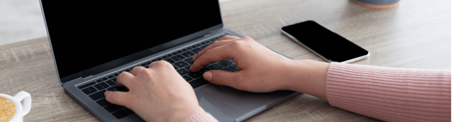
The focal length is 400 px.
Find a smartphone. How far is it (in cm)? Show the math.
Position in the image: (324, 42)
Opposite edges: (283, 27), (365, 58)
Apparent size = sqrt((365 - 283)^2 + (58 - 27)^2) = 88 px
Actual size: about 15.0 cm
Depth = focal length * actual size / apparent size = 400 * 15.0 / 88 = 68.2 cm
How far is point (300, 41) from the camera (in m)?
0.69
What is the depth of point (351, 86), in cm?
51.0
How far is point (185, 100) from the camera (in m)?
0.47
